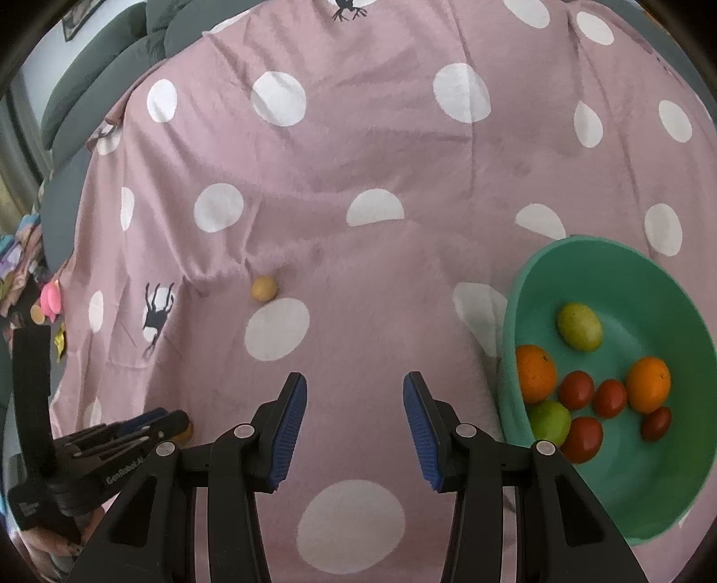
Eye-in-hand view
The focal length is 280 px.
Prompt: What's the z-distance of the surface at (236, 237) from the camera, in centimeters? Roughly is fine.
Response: approx. 29 cm

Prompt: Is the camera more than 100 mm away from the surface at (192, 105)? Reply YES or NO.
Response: YES

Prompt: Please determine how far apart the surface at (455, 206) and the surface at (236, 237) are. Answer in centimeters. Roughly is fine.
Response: approx. 26 cm

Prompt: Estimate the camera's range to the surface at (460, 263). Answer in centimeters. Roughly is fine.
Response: approx. 22 cm

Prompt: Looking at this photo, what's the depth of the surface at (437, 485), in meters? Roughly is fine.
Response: approx. 0.06 m

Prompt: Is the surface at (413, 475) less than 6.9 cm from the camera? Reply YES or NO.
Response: NO

